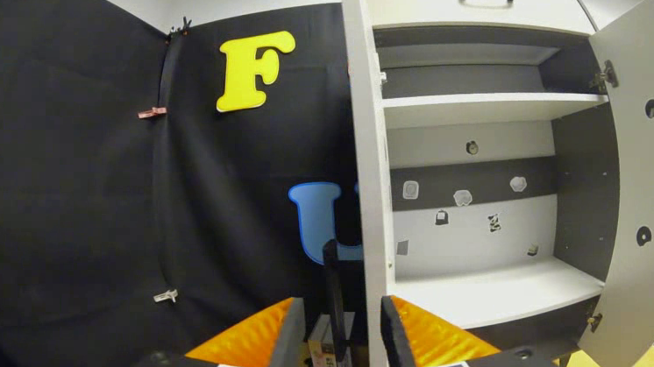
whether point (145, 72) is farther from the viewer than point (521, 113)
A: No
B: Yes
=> B
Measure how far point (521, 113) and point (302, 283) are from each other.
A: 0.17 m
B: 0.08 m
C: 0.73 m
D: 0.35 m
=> C
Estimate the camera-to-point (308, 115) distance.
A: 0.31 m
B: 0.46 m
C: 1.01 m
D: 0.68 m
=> D
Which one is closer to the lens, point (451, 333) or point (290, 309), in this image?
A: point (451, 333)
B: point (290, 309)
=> A
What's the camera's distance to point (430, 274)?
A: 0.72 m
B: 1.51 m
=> A
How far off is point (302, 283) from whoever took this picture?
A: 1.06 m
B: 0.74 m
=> B
